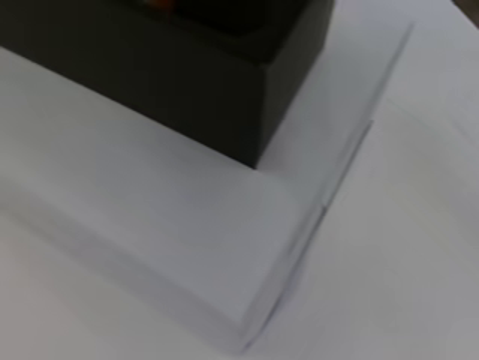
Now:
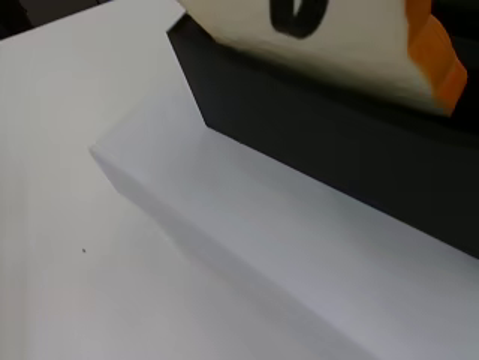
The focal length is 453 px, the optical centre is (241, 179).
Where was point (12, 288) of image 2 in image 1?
out of view
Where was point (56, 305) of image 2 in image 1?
out of view
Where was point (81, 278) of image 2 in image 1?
out of view
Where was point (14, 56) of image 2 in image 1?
out of view
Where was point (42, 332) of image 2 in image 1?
out of view
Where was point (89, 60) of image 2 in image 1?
out of view
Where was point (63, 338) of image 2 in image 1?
out of view
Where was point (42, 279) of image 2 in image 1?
out of view
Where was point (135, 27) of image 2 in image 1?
out of view
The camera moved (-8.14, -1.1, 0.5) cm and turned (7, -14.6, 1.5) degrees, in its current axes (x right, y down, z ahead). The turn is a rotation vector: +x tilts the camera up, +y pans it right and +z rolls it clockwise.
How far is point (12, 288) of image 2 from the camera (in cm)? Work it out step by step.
Same point in image 1: out of view, so can't triangulate
Estimated depth ≈ 37.8 cm
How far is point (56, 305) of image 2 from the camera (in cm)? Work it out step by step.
Same point in image 1: out of view, so can't triangulate
Estimated depth ≈ 36.3 cm
